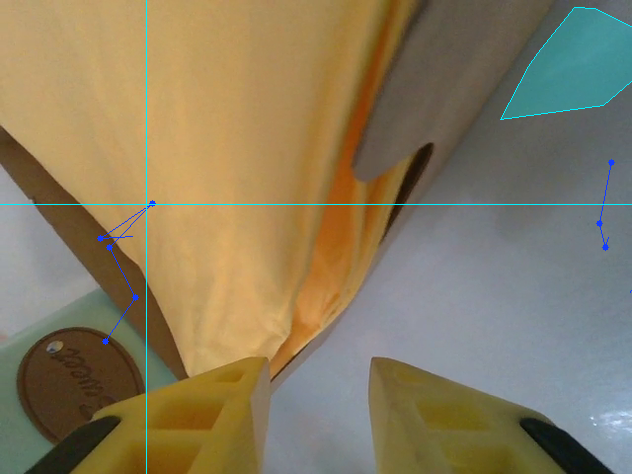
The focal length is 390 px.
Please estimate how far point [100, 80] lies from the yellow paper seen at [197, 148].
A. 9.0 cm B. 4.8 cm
B. 4.8 cm
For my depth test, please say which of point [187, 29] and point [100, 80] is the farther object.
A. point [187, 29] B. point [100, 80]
B. point [100, 80]
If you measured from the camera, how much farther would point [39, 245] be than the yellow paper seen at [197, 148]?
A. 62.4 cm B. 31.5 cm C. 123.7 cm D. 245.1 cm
B. 31.5 cm
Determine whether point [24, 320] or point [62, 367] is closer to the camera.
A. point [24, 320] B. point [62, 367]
B. point [62, 367]
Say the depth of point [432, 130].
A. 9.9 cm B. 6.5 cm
B. 6.5 cm
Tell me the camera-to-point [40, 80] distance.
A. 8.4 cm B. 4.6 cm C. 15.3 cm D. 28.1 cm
C. 15.3 cm
